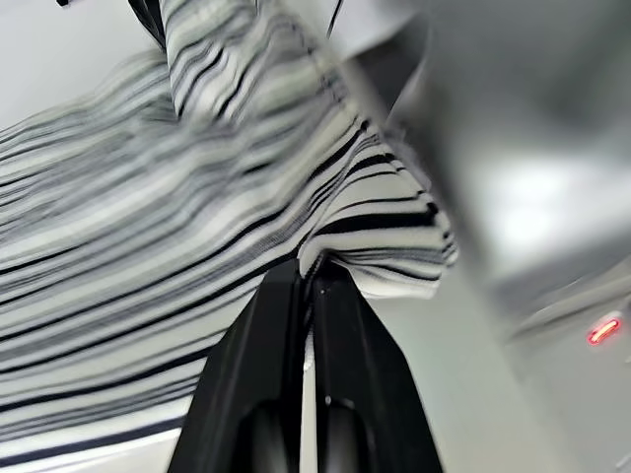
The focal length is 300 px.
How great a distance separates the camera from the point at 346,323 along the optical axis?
0.215 ft

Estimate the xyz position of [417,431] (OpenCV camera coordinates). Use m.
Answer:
(0.018, 0.031, 0.052)

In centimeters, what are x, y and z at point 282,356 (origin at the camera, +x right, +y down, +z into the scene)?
(-0.7, 2.1, 6.0)

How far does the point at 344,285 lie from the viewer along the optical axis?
0.251 feet

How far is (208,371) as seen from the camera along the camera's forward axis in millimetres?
61

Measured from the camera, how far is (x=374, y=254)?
0.090 m

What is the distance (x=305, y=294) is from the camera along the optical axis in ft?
0.252

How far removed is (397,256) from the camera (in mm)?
91

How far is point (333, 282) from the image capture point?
0.254ft

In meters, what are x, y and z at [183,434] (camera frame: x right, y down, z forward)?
(-0.025, 0.033, 0.055)

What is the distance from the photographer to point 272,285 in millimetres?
76

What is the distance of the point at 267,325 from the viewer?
0.213 ft
